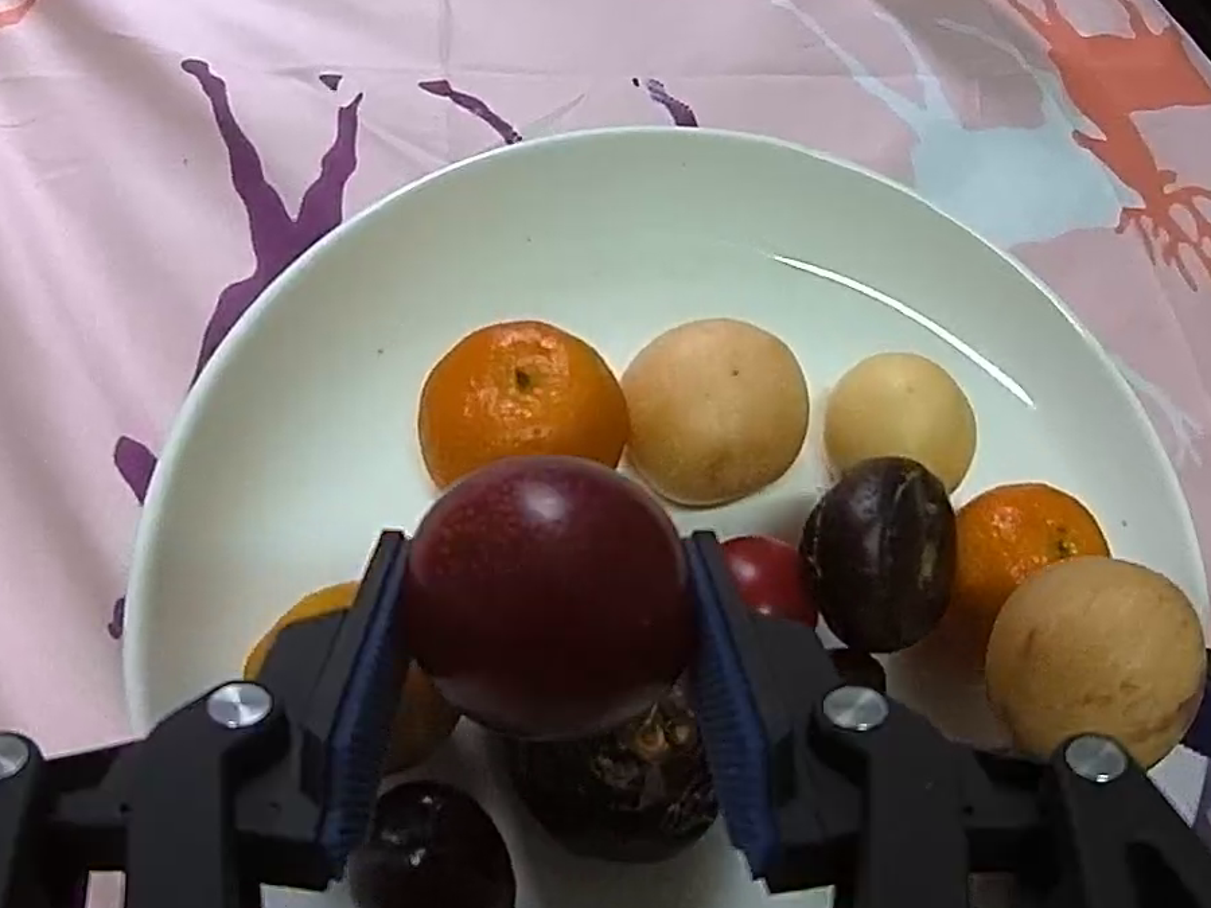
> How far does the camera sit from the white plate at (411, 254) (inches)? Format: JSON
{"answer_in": 7.8}
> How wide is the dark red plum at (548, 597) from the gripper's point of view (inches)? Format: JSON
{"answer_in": 1.5}
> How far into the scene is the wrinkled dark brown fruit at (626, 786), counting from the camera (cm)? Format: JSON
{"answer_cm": 13.4}
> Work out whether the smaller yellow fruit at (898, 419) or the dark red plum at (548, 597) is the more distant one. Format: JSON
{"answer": "smaller yellow fruit"}
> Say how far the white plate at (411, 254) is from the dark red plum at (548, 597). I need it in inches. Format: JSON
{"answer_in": 4.7}
